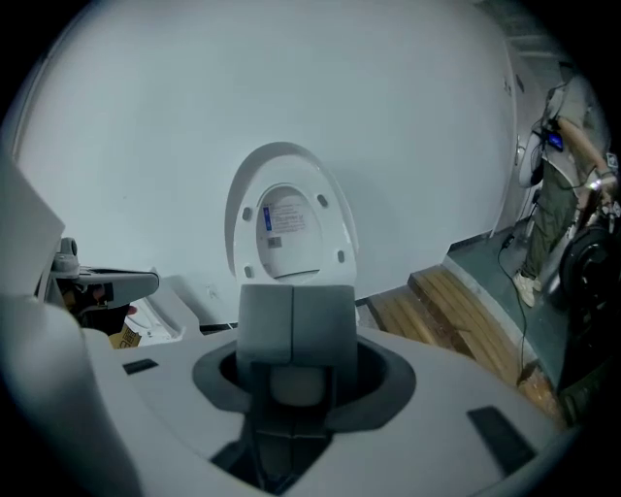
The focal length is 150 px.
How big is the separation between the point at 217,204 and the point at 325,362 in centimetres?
59.8

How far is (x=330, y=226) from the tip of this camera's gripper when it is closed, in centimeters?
36.3

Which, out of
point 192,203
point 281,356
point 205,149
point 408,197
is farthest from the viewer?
point 408,197

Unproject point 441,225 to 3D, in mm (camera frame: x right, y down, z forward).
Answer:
(844, -159, 733)

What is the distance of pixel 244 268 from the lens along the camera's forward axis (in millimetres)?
435

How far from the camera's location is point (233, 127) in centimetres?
36.5

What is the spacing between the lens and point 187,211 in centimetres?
47.9

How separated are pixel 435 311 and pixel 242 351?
43.40 inches

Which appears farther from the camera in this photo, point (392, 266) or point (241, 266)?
point (392, 266)

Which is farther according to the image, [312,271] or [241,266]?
[312,271]

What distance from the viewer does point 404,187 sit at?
571mm

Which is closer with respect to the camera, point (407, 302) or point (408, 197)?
point (408, 197)

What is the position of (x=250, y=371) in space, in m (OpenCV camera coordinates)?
(-0.028, 0.061, 0.059)

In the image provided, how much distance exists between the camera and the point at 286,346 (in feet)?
0.215

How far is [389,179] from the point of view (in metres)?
0.542

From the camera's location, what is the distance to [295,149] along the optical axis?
389 millimetres

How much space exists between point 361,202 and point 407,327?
0.774 m

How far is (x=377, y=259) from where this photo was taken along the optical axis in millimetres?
784

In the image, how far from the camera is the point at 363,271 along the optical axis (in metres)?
0.813

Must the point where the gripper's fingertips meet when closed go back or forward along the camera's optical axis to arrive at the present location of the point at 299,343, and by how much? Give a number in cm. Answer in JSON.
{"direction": "back", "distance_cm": 4.0}

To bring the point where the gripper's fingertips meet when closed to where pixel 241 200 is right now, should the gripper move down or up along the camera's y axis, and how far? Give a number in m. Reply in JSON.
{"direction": "up", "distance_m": 0.205}

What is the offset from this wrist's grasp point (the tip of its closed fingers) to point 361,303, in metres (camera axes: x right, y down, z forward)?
(0.393, 0.322, 0.873)

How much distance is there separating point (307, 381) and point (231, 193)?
0.458 m

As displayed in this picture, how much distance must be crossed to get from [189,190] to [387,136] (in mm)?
785

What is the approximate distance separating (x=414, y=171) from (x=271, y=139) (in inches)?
24.38

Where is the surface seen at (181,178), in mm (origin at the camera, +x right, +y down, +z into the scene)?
(-461, -268, 411)

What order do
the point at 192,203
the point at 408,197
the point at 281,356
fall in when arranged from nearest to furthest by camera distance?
1. the point at 281,356
2. the point at 192,203
3. the point at 408,197
